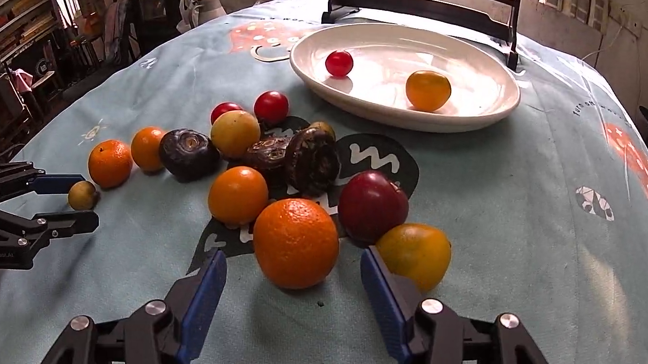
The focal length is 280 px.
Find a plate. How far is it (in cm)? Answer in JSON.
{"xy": [458, 121], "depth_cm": 17.5}
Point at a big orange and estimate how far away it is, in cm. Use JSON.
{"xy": [295, 243], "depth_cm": 12.2}
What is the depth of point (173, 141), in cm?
19.7
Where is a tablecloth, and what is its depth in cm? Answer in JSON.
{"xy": [527, 203], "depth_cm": 15.3}
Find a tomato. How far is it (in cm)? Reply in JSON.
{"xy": [339, 63], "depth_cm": 27.7}
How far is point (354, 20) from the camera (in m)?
0.456
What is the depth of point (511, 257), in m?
0.130
